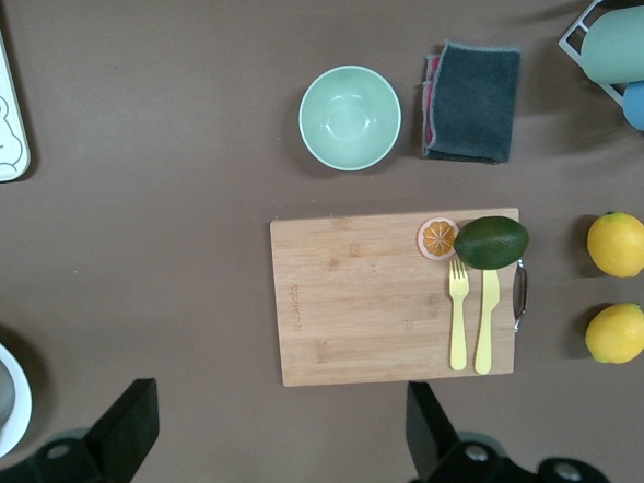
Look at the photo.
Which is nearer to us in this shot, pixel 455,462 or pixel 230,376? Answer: Pixel 455,462.
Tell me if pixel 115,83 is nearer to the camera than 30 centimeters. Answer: No.
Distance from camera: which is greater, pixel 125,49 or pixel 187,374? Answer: Pixel 187,374.
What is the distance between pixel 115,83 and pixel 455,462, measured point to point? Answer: 59 centimeters.
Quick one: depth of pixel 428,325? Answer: 59 centimeters.
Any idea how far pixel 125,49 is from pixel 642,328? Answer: 76 centimeters.
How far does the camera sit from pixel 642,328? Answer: 55 centimeters.
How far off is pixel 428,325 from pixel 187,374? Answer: 35 centimeters.
